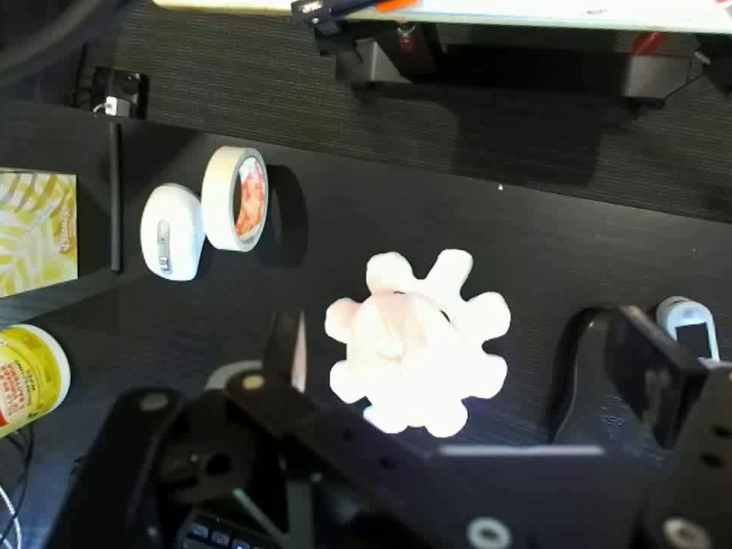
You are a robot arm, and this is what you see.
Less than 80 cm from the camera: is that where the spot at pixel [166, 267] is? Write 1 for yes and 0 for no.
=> 1
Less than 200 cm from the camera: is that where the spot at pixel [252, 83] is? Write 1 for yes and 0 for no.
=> 1
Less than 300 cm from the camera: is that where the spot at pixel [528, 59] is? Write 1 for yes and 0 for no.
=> 1
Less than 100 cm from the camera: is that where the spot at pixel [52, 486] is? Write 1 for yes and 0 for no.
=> 1
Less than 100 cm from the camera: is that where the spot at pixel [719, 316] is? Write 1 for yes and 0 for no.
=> 1
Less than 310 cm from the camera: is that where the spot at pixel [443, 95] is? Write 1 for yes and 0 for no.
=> 1
